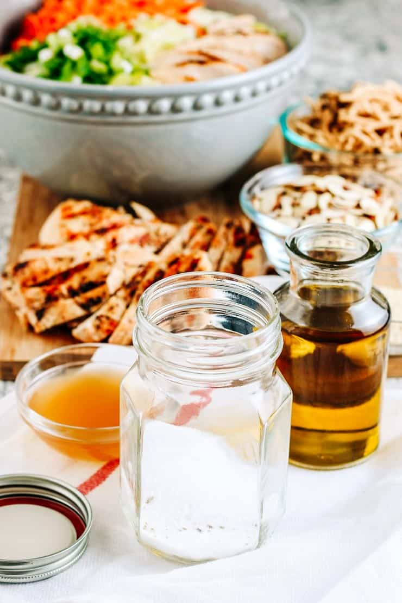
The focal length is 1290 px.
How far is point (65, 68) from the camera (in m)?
0.965
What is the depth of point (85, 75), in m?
0.966
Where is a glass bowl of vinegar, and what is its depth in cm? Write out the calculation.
Location: (76, 398)
Edges: (73, 457), (78, 344)
Size in the image = √((78 - 73)² + (457 - 344)²) = 113 px
Actual size ≈ 6.2 cm
Distance from the camera = focal length · actual size / size in the image = 1290 · 6.2 / 113 = 70.8 cm
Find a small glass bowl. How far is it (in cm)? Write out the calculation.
Location: (59, 368)
Edges: (71, 345), (73, 457)
Size in the image = √((73 - 71)² + (457 - 345)²) = 112 px
Actual size ≈ 6.1 cm
Distance from the camera = focal length · actual size / size in the image = 1290 · 6.1 / 112 = 70.3 cm
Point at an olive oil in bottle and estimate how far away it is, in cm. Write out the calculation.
Location: (333, 355)
Edges: (331, 225), (335, 467)
Size in the image = √((335 - 331)² + (467 - 225)²) = 242 px
Actual size ≈ 12.2 cm
Distance from the camera = focal length · actual size / size in the image = 1290 · 12.2 / 242 = 65.0 cm
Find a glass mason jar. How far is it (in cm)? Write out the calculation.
Location: (205, 417)
Edges: (200, 559), (209, 272)
Size in the image = √((209 - 200)² + (559 - 272)²) = 287 px
Actual size ≈ 13.4 cm
Distance from the camera = focal length · actual size / size in the image = 1290 · 13.4 / 287 = 60.2 cm
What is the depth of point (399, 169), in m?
0.942
